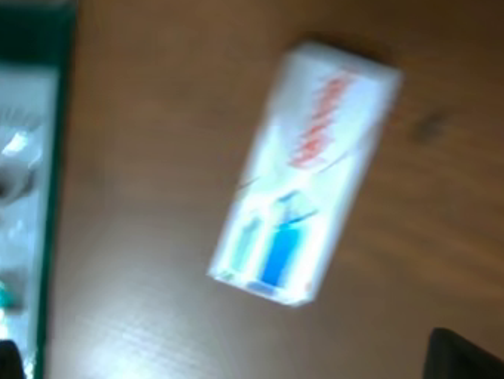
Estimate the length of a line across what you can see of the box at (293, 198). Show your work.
Real size ≈ 13.8 cm
Edges: (257, 294), (349, 50)
Size in pixels = sqrt((349 - 257)^2 + (294 - 50)^2) = 261 px
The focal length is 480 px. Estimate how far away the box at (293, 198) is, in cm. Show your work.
Distance = focal length * real size / size in pixels = 480 * 13.8 / 261 = 25.4 cm
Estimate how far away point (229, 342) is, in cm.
27.6
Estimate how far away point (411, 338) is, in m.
0.27
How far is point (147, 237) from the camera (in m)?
0.28
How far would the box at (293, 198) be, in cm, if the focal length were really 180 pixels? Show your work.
Distance = focal length * real size / size in pixels = 180 * 13.8 / 261 = 9.5 cm
